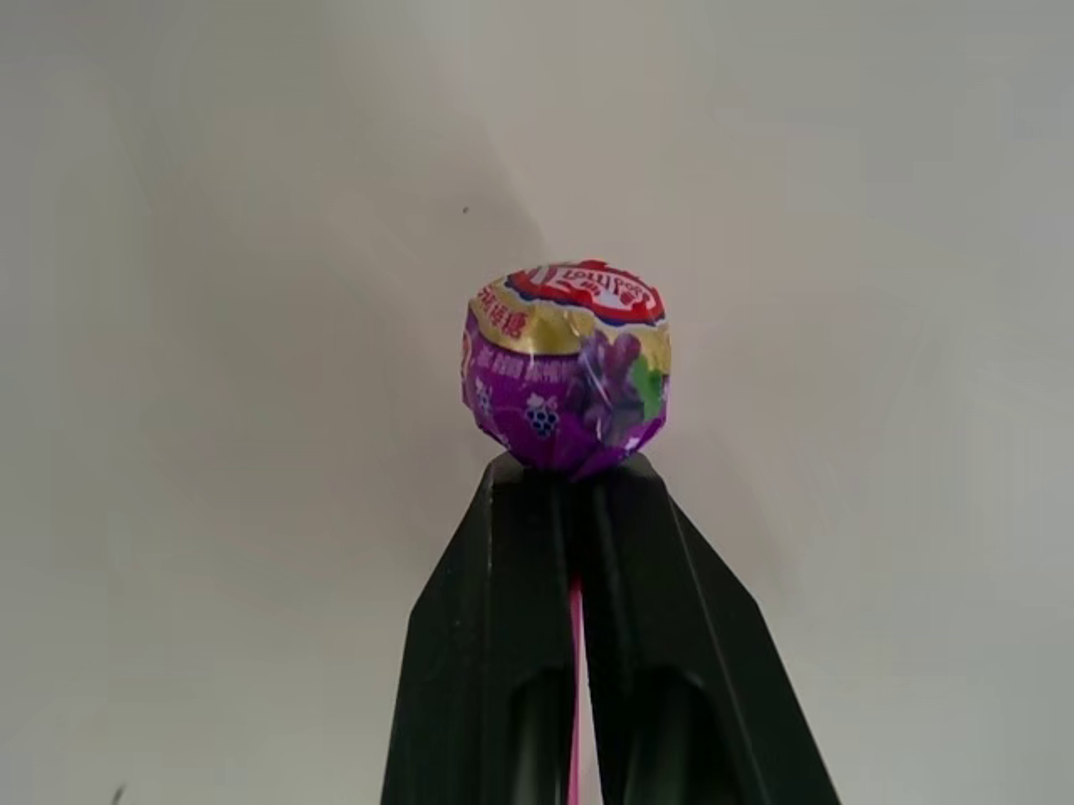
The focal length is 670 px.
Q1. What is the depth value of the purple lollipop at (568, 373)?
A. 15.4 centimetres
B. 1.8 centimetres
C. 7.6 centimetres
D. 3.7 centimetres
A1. C

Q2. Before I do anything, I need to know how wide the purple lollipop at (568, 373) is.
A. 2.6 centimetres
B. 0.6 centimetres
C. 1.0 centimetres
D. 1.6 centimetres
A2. A

